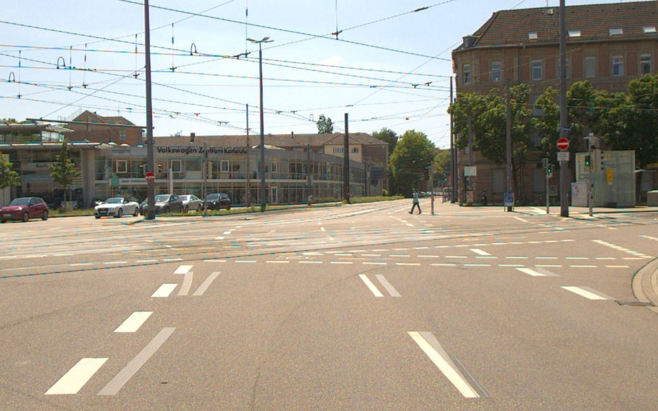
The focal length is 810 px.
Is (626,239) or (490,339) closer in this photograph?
(490,339)

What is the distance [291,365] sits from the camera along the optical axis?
740cm

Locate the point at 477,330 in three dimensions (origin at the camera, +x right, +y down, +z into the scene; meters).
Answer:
(1.71, 1.38, 9.50)

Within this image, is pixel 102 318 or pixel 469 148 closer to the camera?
pixel 102 318

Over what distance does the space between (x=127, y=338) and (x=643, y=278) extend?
33.0 ft

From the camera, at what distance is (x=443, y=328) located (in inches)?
377

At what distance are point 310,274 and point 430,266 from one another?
2983 millimetres

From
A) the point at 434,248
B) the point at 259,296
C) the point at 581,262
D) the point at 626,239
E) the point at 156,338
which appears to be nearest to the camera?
the point at 156,338

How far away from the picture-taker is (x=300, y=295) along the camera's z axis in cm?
1235

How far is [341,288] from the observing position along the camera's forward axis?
42.8ft

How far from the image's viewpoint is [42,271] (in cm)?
1510

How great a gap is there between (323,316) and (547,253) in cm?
1060

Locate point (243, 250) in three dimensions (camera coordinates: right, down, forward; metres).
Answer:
(-2.12, 1.06, 20.11)

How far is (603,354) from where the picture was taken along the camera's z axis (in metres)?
8.27

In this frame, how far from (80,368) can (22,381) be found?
68cm

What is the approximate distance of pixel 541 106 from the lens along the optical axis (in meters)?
78.7

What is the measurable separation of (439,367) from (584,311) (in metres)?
4.23

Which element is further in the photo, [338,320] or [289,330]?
[338,320]

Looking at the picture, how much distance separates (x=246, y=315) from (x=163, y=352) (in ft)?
8.14

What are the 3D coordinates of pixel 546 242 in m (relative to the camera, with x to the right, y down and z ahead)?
(6.03, 0.98, 22.79)

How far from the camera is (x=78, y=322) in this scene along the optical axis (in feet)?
32.1

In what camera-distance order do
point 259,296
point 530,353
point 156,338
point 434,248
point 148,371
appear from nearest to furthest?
1. point 148,371
2. point 530,353
3. point 156,338
4. point 259,296
5. point 434,248

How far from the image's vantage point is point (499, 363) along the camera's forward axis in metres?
7.57
